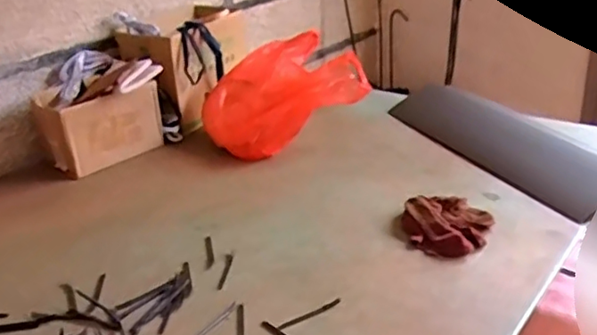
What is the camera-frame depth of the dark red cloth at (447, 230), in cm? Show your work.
Edge pixels: (400, 219), (494, 223)
Actual size across the line of sight: about 15.2 cm
Size in the image = sqrt((494 - 400)^2 + (223 - 219)^2) = 94 px
Focal length: about 600 px
Distance from the camera = focal length * actual size / size in the image = 600 * 15.2 / 94 = 97.0 cm
